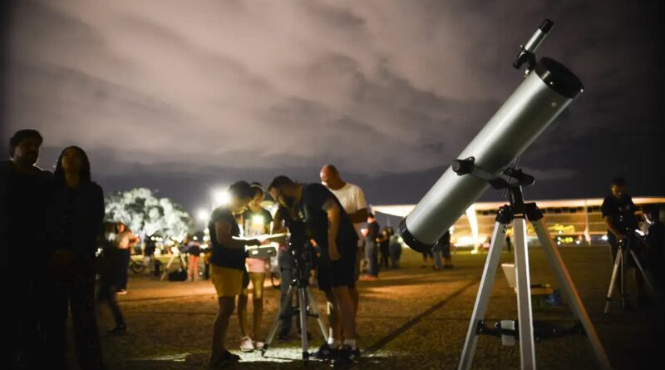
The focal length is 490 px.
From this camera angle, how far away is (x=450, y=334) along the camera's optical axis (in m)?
5.43

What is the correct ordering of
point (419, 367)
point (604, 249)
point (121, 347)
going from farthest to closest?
point (604, 249) > point (121, 347) > point (419, 367)

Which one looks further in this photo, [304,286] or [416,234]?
[304,286]

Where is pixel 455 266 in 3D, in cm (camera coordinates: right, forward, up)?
(473, 1886, -314)

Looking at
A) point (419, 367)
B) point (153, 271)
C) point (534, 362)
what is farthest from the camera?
point (153, 271)

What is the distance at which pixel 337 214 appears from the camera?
4.57 m

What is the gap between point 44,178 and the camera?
356 centimetres

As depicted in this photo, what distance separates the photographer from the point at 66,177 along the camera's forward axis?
11.9ft

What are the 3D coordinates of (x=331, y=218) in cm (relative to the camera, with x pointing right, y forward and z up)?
(-1, 455, -31)

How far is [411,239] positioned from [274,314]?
16.4 ft

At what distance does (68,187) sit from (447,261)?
16.2 meters

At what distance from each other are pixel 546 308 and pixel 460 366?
498 centimetres

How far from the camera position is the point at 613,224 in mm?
6969

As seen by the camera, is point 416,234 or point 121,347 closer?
point 416,234

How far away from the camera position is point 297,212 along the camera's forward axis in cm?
489

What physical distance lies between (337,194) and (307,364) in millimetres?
1892

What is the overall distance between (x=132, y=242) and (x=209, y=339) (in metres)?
5.48

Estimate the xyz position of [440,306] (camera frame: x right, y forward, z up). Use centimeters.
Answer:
(169, 766, -190)

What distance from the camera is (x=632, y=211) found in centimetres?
688

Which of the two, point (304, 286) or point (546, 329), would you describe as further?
point (304, 286)

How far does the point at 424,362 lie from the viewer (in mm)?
4273

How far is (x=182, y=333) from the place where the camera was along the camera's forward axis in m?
6.08

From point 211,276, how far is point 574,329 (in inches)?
128
